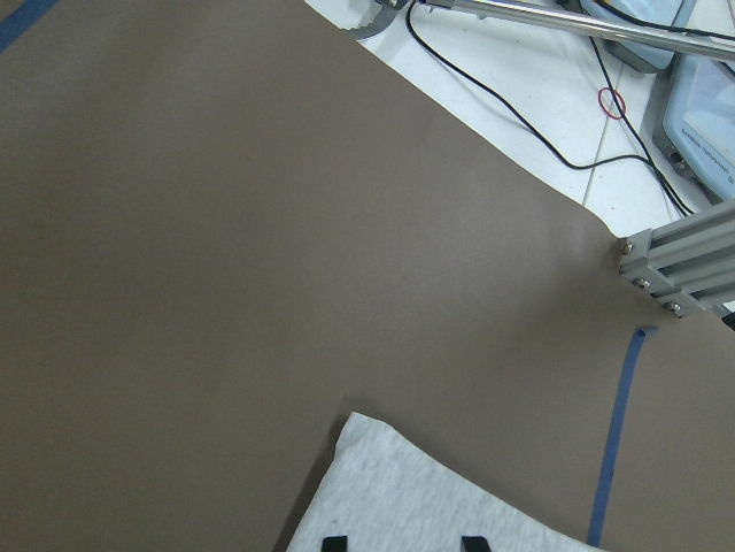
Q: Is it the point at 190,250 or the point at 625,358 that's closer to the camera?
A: the point at 190,250
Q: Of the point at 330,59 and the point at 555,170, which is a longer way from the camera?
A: the point at 555,170
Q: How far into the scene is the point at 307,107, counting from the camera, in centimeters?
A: 30.8 centimetres
